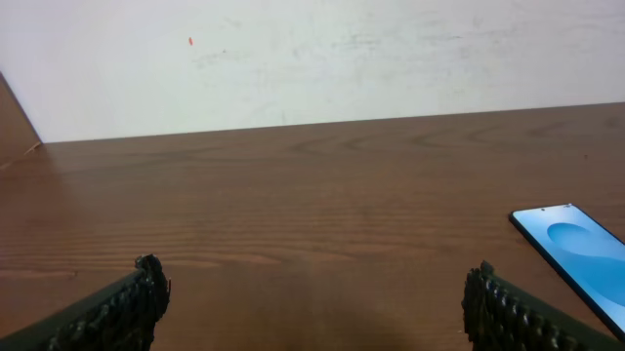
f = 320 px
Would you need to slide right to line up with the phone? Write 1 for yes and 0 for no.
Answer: 1
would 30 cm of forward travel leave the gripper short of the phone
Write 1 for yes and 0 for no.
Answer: 0
